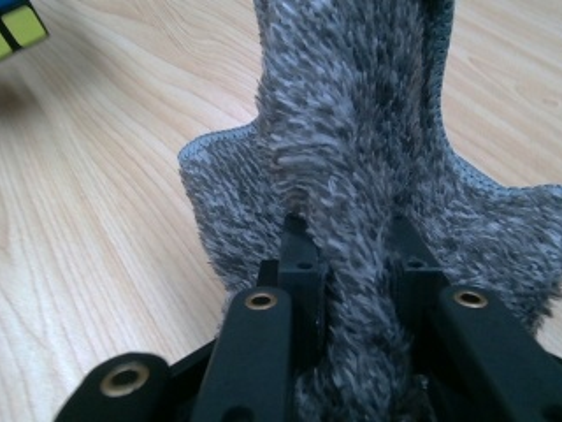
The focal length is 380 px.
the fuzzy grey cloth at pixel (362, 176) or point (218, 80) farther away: point (218, 80)
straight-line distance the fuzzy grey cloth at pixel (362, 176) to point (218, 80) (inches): 7.5
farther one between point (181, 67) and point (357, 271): point (181, 67)
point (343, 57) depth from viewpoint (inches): 3.3
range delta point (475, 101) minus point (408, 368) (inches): 6.1
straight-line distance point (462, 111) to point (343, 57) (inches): 6.9
